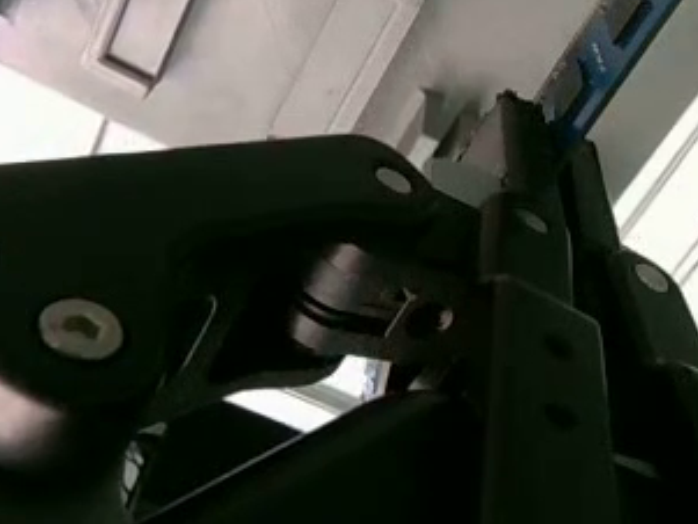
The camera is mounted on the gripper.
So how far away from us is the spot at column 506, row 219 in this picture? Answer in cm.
12
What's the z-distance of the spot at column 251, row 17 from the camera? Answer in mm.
226
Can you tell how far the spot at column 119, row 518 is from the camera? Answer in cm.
7
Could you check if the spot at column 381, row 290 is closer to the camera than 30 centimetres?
Yes
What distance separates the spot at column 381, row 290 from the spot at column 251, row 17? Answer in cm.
13
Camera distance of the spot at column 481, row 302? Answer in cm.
10
